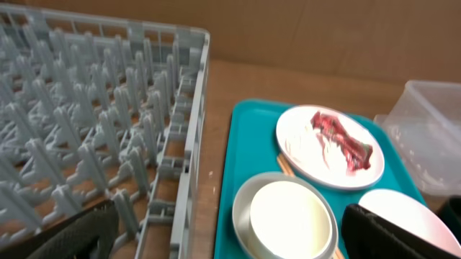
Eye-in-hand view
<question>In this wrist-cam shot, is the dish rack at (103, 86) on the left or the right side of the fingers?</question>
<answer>left</answer>
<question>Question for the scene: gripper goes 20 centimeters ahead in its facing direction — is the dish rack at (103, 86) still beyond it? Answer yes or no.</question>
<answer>Yes.</answer>
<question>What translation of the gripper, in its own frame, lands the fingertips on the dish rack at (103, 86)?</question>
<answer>Left by 20.9 centimeters, down by 3.0 centimeters, forward by 30.0 centimeters.</answer>
